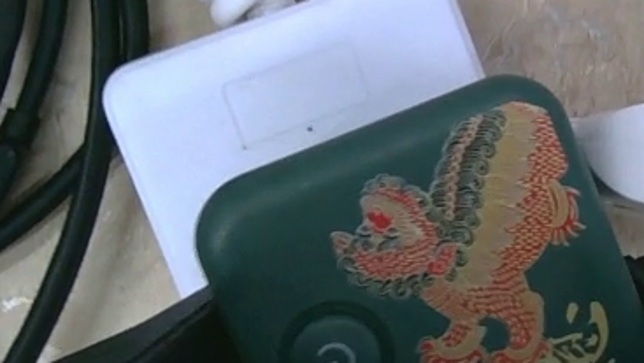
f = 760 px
depth at pixel column 353, row 291 - 0.11 metres
sensor-to-pixel column 625, row 104 distance - 0.19 metres
range to pixel column 420, row 225 - 0.10 metres
pixel column 334, row 60–pixel column 174, row 318 distance - 0.07 metres
camera depth of pixel column 500, row 277 - 0.10 metres
pixel column 334, row 60 range from camera - 0.16 metres
pixel column 353, row 291 ↔ pixel column 500, row 277 distance - 0.02 metres
